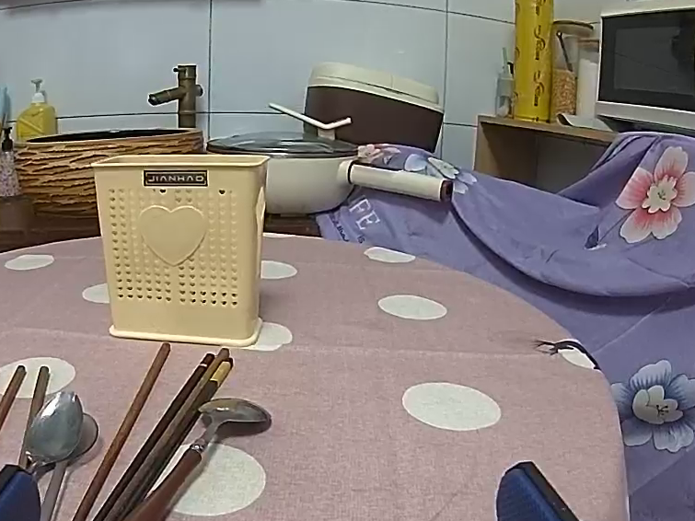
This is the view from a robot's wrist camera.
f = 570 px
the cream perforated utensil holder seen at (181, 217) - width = 13.4 centimeters
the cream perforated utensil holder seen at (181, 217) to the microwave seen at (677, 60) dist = 89.6 centimeters
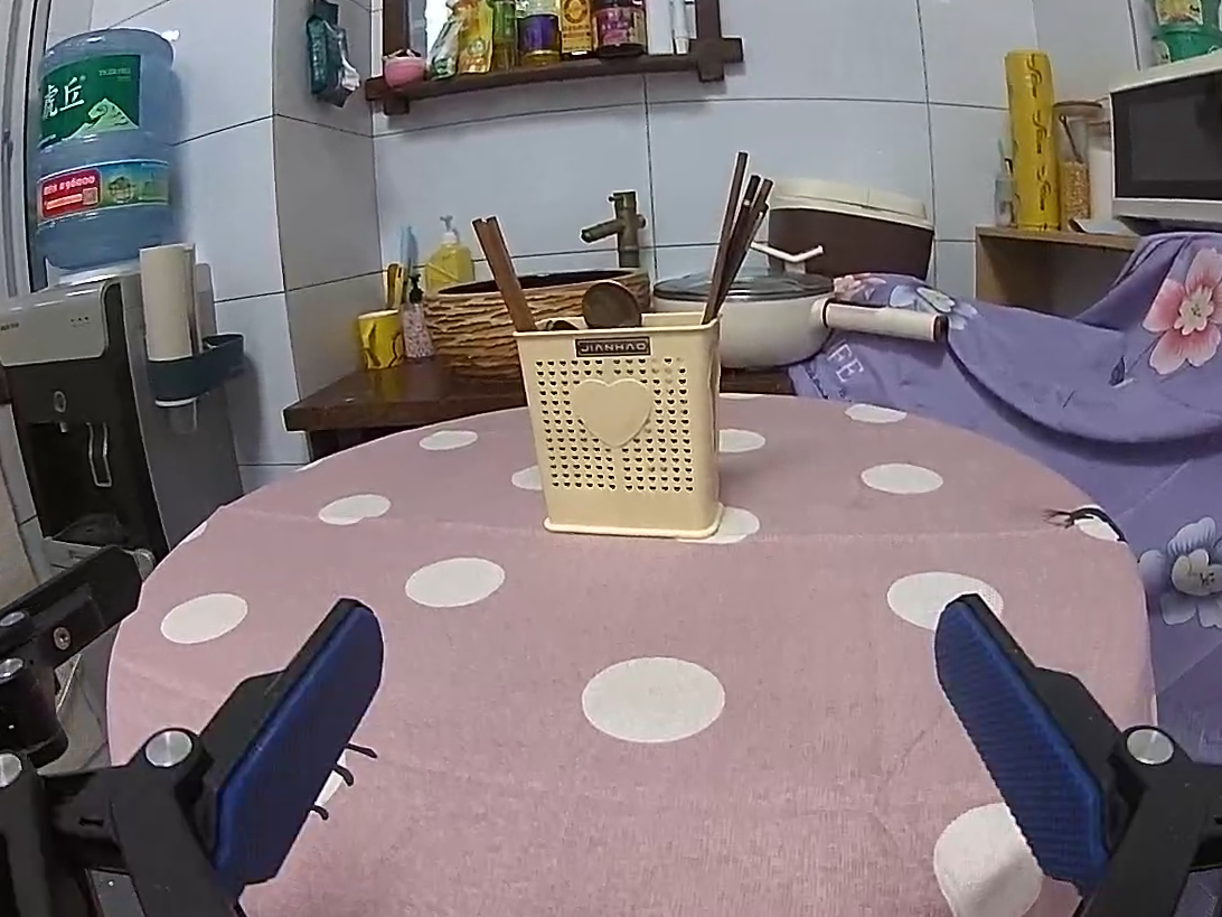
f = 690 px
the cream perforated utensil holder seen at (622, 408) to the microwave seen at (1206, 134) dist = 89.7 centimeters
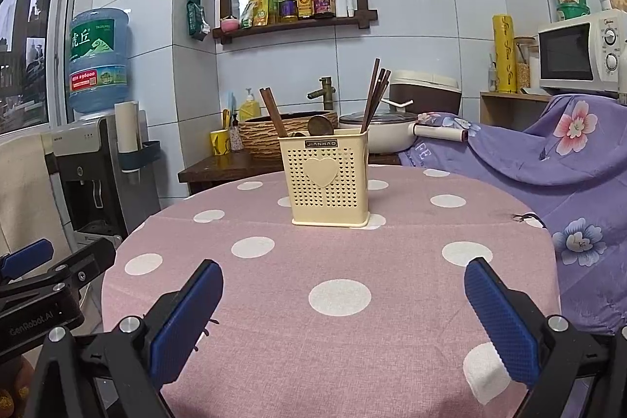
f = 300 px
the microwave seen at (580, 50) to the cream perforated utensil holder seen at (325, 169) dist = 89.9 centimeters
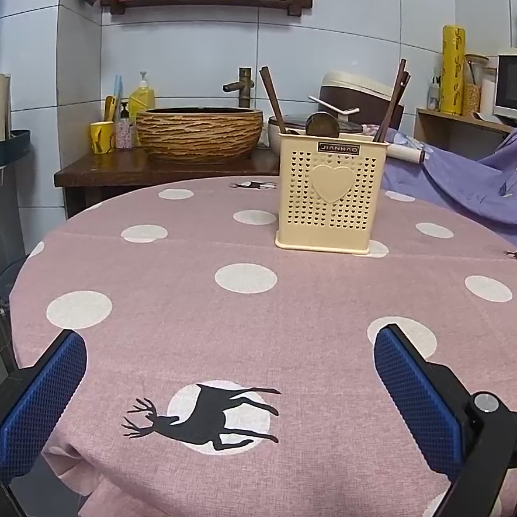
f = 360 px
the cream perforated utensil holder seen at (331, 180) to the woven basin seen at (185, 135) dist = 55.6 centimeters
